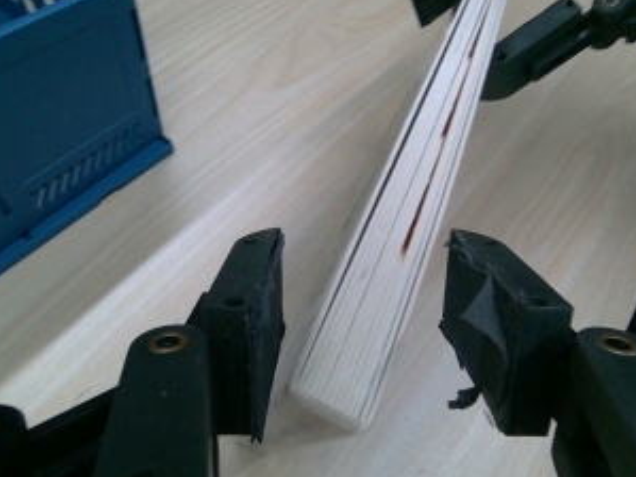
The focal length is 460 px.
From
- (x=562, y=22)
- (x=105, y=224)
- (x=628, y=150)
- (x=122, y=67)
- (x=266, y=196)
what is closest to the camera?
(x=562, y=22)

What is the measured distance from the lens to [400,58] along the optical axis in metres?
0.320

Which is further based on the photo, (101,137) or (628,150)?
(628,150)

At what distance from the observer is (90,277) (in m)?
0.214

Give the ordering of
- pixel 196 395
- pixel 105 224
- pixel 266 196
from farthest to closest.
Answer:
pixel 266 196 > pixel 105 224 > pixel 196 395

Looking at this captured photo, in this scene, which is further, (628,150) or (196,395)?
(628,150)

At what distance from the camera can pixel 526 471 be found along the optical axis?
0.198 metres

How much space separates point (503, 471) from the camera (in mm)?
196

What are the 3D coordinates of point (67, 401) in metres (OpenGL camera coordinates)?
(-0.102, -0.066, -0.187)

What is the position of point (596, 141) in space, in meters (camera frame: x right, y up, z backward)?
(0.187, 0.065, -0.306)

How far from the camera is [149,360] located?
0.067m

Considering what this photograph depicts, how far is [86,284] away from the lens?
21.2 cm

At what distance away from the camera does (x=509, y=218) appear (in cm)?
26.5

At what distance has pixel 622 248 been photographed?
0.265 m

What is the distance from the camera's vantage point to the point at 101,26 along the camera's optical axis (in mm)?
180

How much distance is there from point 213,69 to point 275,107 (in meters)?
0.048

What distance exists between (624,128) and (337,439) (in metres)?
0.287

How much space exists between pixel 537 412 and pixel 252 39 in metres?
0.295

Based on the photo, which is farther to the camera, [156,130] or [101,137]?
[156,130]

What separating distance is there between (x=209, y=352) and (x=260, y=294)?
1.3cm

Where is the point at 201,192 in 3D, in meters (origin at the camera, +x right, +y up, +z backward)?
(-0.061, 0.024, -0.244)

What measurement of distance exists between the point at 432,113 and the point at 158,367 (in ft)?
0.392

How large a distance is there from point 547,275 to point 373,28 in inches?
8.18
